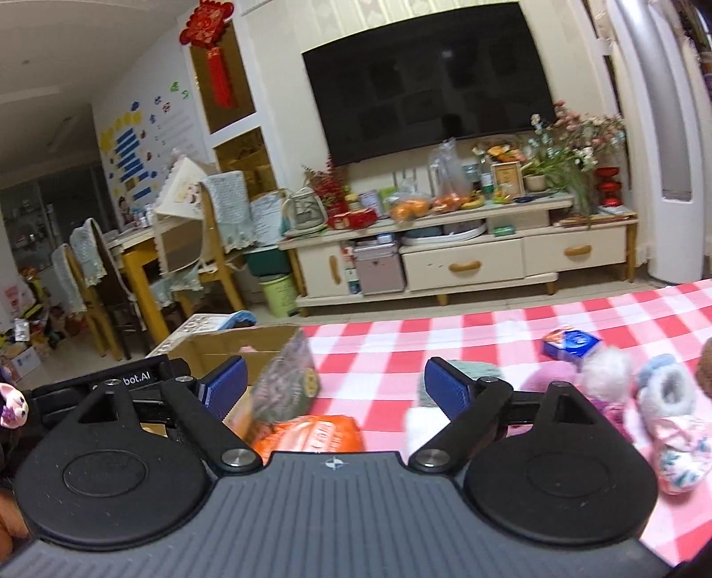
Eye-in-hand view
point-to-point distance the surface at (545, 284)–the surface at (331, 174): 1.20 m.
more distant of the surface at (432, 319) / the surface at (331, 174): The surface at (331, 174).
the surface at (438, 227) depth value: 1.40 m.
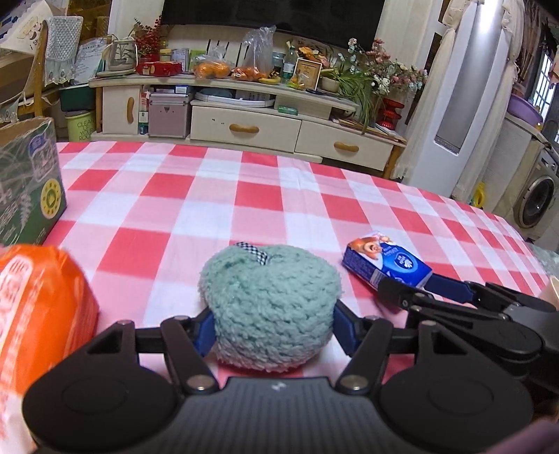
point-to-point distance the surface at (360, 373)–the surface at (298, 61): 1.39 m.
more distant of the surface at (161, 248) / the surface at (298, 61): The surface at (298, 61).
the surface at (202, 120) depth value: 1.10 m.
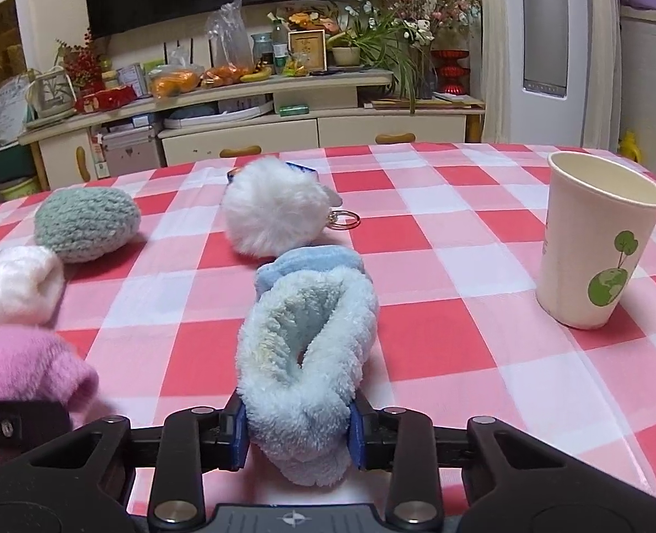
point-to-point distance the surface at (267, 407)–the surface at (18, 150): 1.76 m.
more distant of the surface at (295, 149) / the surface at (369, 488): The surface at (295, 149).
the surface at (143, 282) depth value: 0.27 m.
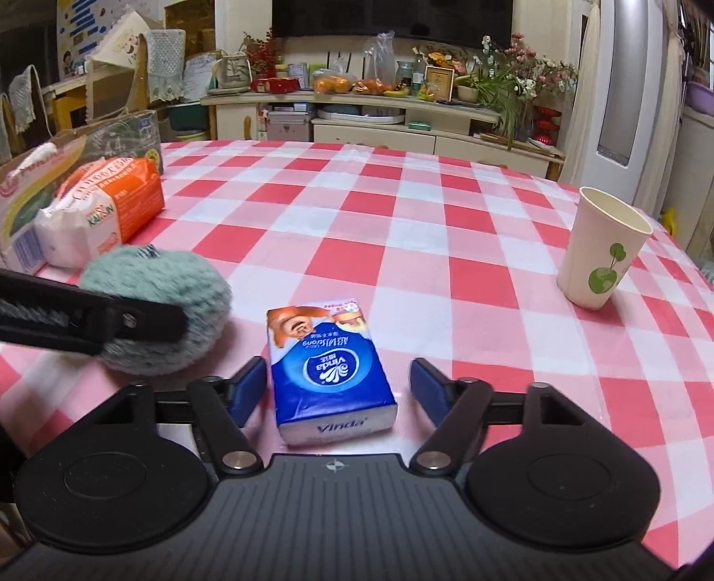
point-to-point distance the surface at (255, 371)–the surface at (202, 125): 1.78 m.
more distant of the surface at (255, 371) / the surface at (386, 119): The surface at (386, 119).
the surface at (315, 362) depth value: 0.13 m.
